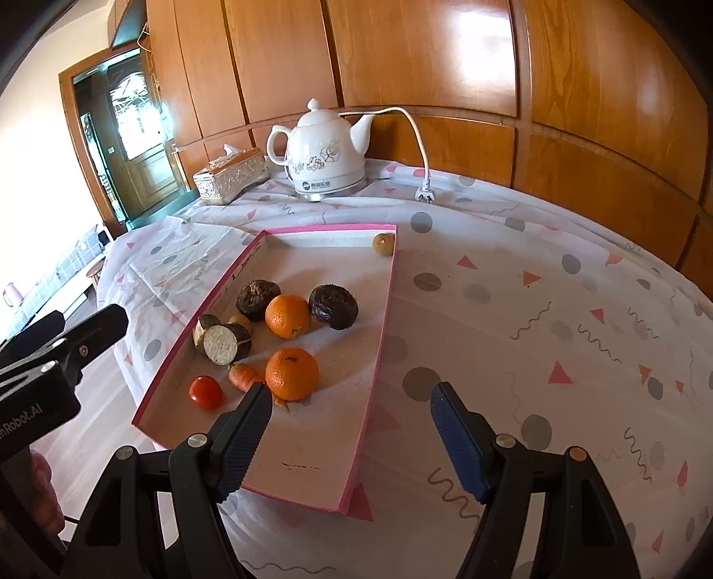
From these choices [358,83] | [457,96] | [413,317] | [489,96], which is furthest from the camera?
[358,83]

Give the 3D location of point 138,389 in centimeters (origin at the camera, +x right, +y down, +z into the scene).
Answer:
(-26.4, 9.7, 25.6)

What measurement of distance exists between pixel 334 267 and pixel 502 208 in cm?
29.6

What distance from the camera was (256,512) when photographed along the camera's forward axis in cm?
14.4

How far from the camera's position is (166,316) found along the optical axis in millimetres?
301

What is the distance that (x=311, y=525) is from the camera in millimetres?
135

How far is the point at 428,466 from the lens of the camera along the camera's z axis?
156 mm

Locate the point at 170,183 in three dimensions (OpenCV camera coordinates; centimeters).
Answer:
(-283.1, -200.0, 327.7)

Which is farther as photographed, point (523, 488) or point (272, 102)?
point (272, 102)

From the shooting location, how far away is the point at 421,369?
0.691ft

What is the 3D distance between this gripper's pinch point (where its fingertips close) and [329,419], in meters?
0.073

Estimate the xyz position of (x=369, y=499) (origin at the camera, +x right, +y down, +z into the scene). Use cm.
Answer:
(1.2, 12.0, 14.5)

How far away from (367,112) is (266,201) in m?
0.288

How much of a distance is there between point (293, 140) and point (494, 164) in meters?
0.366

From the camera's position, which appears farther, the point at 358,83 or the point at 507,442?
the point at 358,83

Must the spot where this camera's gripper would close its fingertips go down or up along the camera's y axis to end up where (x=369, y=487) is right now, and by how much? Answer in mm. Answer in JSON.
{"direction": "down", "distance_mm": 77}

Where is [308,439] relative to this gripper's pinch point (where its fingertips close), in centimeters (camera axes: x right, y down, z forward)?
(-3.1, 5.4, 4.8)

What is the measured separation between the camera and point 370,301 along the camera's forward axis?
26.6cm

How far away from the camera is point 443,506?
0.440ft

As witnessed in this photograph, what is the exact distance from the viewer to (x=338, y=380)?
0.210 metres

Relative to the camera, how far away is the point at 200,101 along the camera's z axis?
2.302ft

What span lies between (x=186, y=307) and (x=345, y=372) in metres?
0.232

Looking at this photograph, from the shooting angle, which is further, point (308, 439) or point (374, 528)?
point (308, 439)

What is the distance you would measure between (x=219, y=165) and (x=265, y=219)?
28.0cm

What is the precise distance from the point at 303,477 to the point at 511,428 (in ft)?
0.501

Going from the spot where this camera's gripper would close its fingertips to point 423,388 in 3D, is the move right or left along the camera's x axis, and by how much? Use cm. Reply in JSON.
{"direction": "right", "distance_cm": 5.5}

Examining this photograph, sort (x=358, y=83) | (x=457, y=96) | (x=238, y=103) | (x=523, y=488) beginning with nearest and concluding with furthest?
(x=523, y=488), (x=457, y=96), (x=358, y=83), (x=238, y=103)
